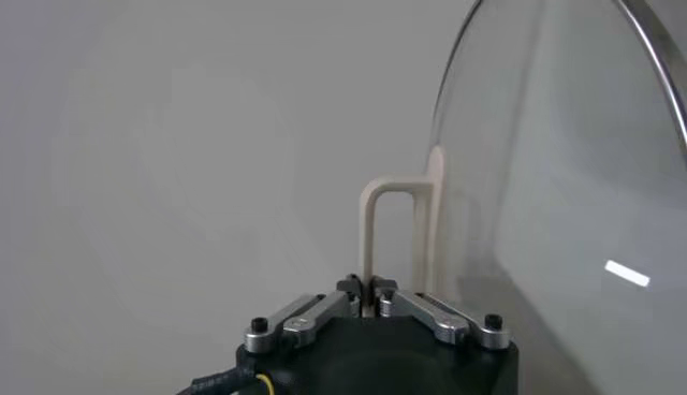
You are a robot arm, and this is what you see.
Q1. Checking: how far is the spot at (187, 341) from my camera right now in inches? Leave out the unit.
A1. 24.9

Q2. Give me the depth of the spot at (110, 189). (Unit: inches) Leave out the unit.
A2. 21.8

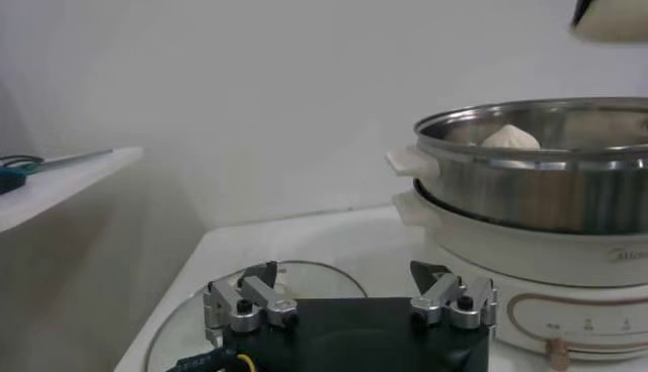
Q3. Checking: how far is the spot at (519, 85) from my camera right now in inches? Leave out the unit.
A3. 26.7

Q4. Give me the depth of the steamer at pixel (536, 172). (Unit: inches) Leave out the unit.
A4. 10.6

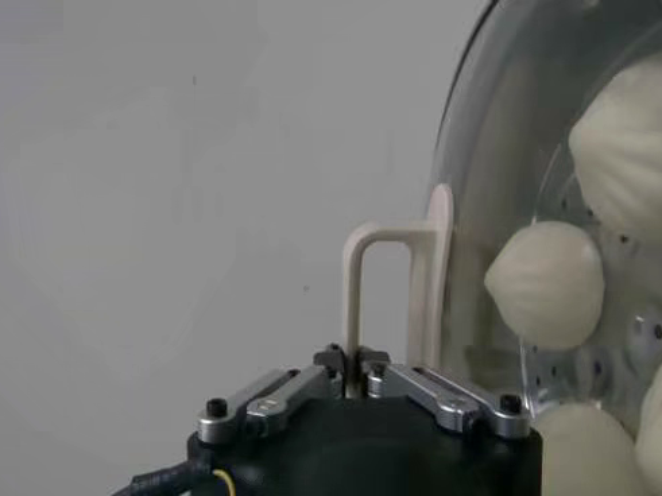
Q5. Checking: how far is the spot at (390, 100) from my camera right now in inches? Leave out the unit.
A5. 19.5

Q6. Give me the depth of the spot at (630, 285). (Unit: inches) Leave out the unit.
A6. 8.8

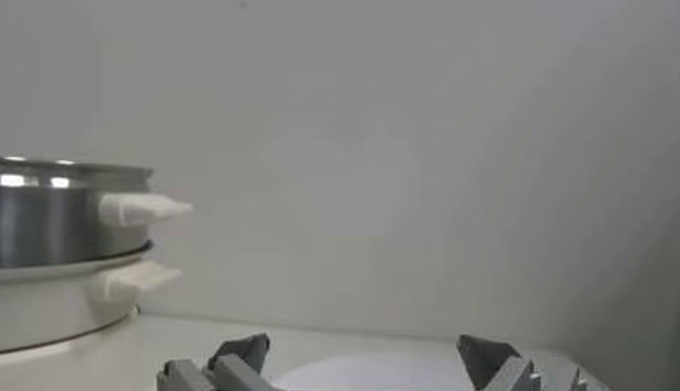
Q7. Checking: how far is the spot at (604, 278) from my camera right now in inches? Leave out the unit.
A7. 29.3

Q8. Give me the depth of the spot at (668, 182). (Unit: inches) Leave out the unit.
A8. 29.0

